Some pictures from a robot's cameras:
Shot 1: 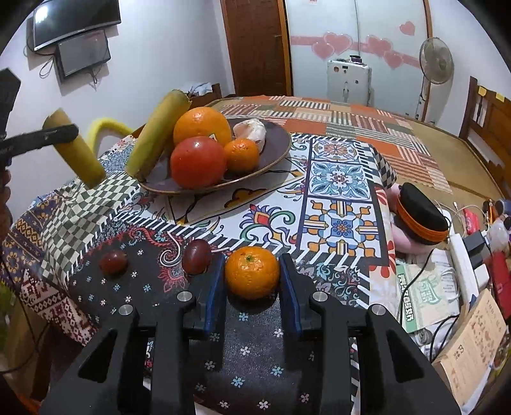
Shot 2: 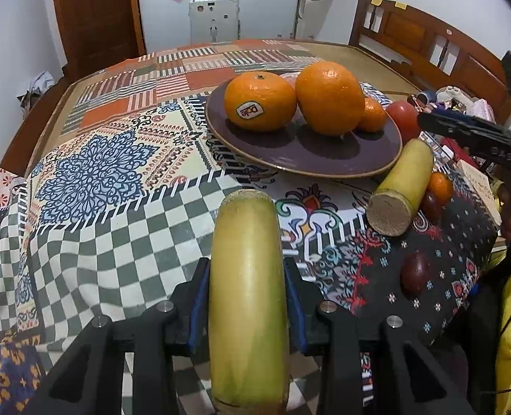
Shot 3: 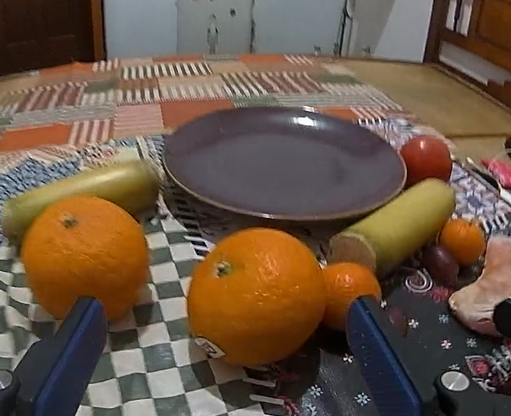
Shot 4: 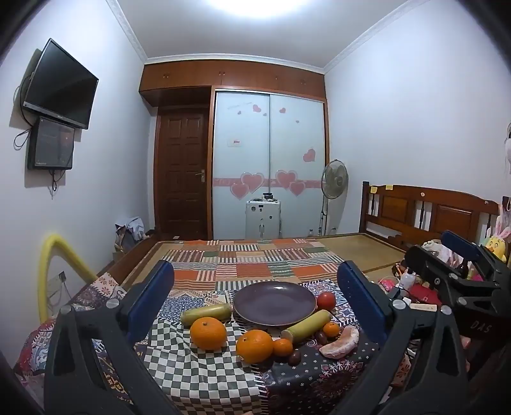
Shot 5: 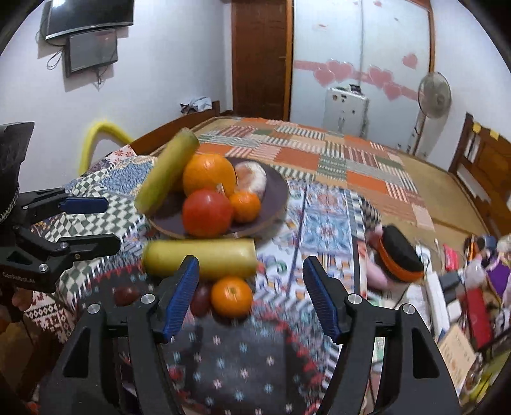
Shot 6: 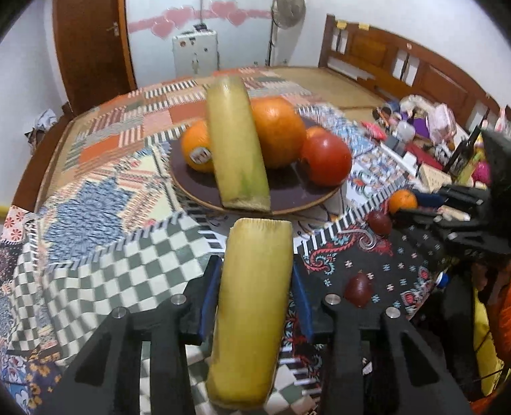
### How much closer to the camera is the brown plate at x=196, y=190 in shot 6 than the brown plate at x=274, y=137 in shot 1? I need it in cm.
5.7 cm.

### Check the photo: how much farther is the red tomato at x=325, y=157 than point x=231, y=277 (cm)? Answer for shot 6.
6.2 cm.

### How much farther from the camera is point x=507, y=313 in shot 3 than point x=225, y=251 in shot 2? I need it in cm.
5.4 cm.

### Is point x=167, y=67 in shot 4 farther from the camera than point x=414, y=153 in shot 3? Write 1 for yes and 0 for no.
1

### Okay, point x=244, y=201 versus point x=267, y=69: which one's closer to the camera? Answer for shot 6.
Point x=244, y=201.

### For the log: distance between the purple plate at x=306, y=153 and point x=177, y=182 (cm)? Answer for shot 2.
10.5 cm.

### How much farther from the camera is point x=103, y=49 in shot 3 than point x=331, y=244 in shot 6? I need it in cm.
175.5 cm.

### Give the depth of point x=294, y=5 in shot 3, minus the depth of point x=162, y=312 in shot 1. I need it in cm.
202.2 cm.

